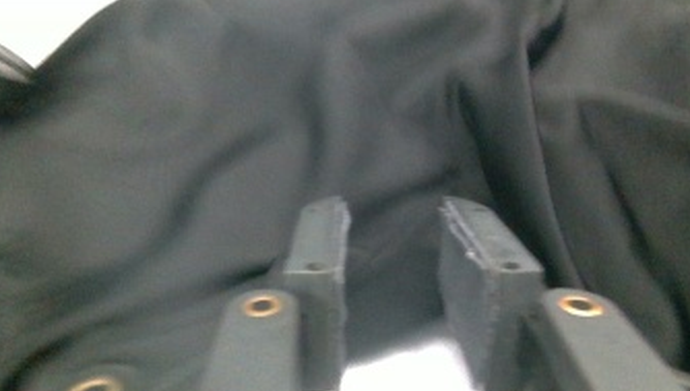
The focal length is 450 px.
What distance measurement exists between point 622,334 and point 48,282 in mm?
152

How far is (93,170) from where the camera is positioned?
0.166 m

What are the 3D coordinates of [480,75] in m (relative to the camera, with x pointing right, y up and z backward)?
(0.053, 0.047, -0.175)

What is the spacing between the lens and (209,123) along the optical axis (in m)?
0.177

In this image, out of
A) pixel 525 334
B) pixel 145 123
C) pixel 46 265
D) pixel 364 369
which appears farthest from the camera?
pixel 145 123

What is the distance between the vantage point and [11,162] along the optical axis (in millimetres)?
168

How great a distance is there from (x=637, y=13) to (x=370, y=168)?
0.137 meters

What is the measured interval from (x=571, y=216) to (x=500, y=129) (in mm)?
40

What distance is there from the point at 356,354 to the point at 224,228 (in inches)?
2.66

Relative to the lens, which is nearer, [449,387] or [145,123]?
[449,387]

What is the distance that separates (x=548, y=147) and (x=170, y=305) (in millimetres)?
136

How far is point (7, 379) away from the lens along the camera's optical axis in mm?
111

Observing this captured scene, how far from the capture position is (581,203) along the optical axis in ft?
0.470

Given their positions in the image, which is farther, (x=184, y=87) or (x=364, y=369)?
(x=184, y=87)

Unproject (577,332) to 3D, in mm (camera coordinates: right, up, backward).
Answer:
(33, -19, -61)

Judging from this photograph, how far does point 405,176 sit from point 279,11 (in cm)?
9.9

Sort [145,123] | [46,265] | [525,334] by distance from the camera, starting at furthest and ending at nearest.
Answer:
[145,123], [46,265], [525,334]

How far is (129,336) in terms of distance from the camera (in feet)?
0.395

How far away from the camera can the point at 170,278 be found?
0.137 meters

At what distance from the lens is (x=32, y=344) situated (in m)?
0.120

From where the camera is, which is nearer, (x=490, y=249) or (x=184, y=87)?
(x=490, y=249)

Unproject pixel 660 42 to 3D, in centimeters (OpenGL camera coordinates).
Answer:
(12.7, 6.2, -17.9)

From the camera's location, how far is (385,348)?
0.108 meters
